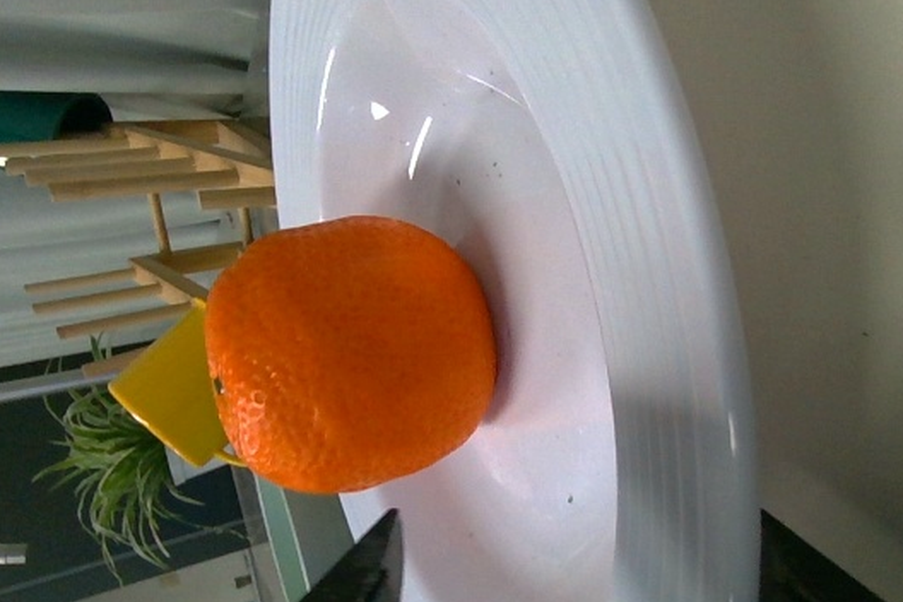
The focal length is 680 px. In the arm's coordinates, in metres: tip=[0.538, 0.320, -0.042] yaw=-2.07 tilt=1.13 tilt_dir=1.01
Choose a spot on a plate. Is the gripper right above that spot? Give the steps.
Plate: at (642, 298)
Where the gripper would land: (712, 480)
Gap right in the picture ≈ 0.009 m (measured parallel to the ground, though from here the point appears left of the landing spot)
Gap up in the picture ≈ 0.039 m
Picture right, in the arm's axes = (cos(yaw), sin(yaw)) = (cos(-2.07), sin(-2.07)) = (-0.479, -0.878)
Picture up, in the arm's axes = (-sin(yaw), cos(yaw)) = (0.878, -0.479)
Move = gap right * picture right + gap up * picture up = 0.009 * (-0.479, -0.878) + 0.039 * (0.878, -0.479) = (0.030, -0.027) m
Goal = tip + move = (0.538, 0.320) + (0.030, -0.027) = (0.568, 0.293) m
Length of the move = sqrt(0.030^2 + (-0.027)^2) = 0.040 m
Lined up (within 0.02 m)? 0.040 >= 0.02, so no
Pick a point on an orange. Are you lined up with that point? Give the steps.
Orange: at (353, 354)
Where the gripper would land: (712, 480)
Gap right in the picture ≈ -0.061 m
Gap up in the picture ≈ 0.005 m
Picture right, in the arm's axes = (cos(yaw), sin(yaw)) = (cos(-2.07), sin(-2.07)) = (-0.479, -0.878)
Picture up, in the arm's axes = (-sin(yaw), cos(yaw)) = (0.878, -0.479)
Move = gap right * picture right + gap up * picture up = -0.061 * (-0.479, -0.878) + 0.005 * (0.878, -0.479) = (0.034, 0.051) m
Goal = tip + move = (0.538, 0.320) + (0.034, 0.051) = (0.572, 0.371) m
Length of the move = sqrt(0.034^2 + 0.051^2) = 0.061 m
Lined up (within 0.02 m)? 0.061 >= 0.02, so no
